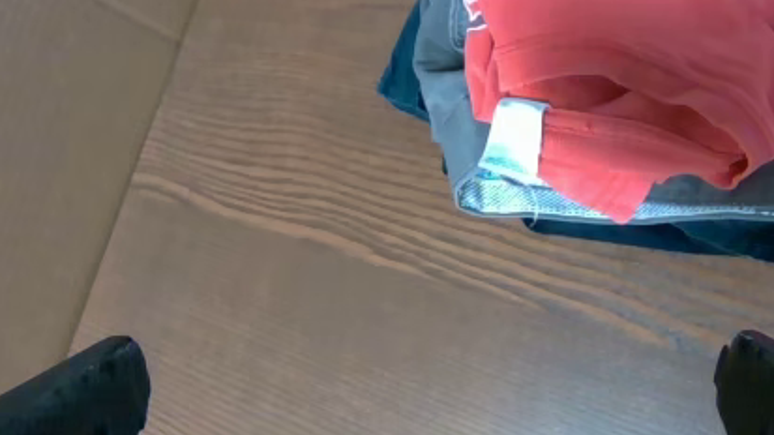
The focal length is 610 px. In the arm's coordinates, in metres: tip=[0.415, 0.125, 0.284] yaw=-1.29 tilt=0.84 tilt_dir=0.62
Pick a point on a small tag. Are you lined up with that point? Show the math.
Small tag: pixel (514, 139)
Spot straight below the gripper: (602, 358)
Gap right in the picture: about -0.021 m
Gap up in the picture: about 0.096 m
Picture right, in the arm's axes = (cos(yaw), sin(yaw)) = (cos(-1.29), sin(-1.29)) = (0.277, -0.961)
Picture up, in the arm's axes = (-sin(yaw), cos(yaw)) = (0.961, 0.277)
Move = gap right * picture right + gap up * picture up = -0.021 * (0.277, -0.961) + 0.096 * (0.961, 0.277) = (0.086, 0.047) m
New position = tip + move = (0.415, 0.125) + (0.086, 0.047) = (0.501, 0.172) m
Distance to move = sqrt(0.086^2 + 0.047^2) = 0.098 m
Lined up (within 0.02 m)? 0.098 >= 0.02, so no
